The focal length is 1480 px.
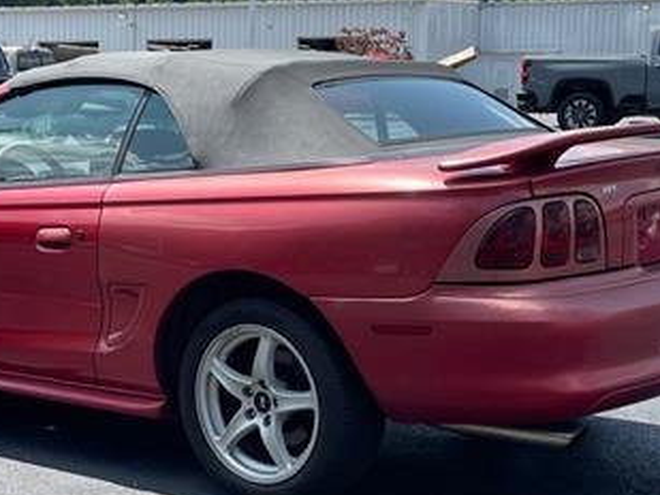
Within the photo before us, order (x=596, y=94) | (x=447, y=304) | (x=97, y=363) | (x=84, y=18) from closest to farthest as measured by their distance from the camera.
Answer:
(x=447, y=304) → (x=97, y=363) → (x=596, y=94) → (x=84, y=18)

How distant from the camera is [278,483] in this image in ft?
15.8

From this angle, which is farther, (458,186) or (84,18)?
(84,18)

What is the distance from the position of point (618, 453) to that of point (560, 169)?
155 centimetres

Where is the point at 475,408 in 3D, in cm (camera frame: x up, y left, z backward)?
(-48, -43, -442)

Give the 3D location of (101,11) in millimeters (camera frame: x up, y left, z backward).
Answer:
(7462, 7224, -46749)

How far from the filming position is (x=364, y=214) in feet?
14.8

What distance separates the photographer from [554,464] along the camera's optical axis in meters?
5.46

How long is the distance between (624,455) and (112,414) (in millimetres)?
2142

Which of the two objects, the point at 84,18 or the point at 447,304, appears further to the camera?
the point at 84,18

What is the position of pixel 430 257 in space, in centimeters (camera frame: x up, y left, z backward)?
(-3, -29, -439)

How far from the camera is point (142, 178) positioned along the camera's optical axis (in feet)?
17.0

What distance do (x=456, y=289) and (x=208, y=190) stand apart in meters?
1.00

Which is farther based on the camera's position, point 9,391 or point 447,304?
point 9,391

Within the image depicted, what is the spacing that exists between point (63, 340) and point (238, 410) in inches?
30.9

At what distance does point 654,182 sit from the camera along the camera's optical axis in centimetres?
478

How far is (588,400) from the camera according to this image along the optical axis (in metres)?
4.31

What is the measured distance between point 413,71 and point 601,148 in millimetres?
1089

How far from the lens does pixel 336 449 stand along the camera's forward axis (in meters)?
4.64

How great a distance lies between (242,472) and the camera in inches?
193

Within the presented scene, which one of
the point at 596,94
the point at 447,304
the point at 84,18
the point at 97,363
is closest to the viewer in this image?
the point at 447,304

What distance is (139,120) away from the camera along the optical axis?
534cm

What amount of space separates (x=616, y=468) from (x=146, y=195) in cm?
195
